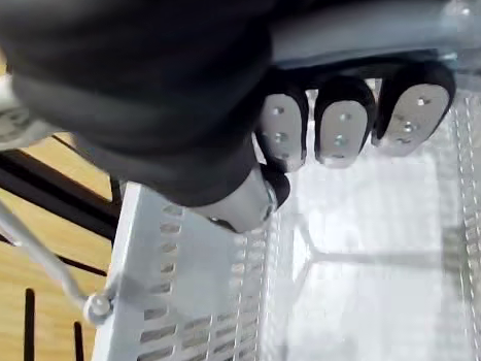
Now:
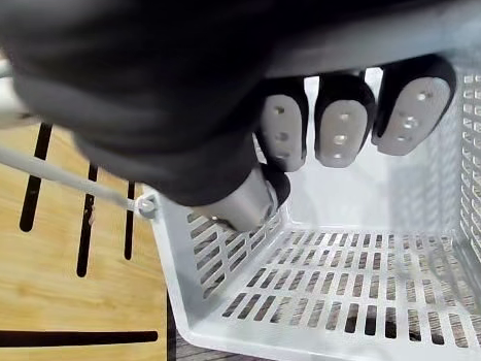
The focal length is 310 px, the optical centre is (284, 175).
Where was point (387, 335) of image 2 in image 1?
out of view
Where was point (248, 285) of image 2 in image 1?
out of view
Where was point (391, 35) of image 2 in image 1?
moved
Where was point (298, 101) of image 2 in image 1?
on the gripper
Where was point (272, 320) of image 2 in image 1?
out of view
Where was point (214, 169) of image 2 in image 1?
on the gripper
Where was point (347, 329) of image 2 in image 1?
out of view
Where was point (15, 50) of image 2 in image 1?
on the gripper
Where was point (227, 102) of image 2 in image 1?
on the gripper
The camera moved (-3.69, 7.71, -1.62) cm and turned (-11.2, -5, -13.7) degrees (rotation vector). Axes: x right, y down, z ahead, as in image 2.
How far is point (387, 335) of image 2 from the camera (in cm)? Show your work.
In image 1: out of view, so can't triangulate
Depth ≈ 24.4 cm
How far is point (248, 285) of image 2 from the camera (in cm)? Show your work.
In image 1: out of view, so can't triangulate
Depth ≈ 31.7 cm
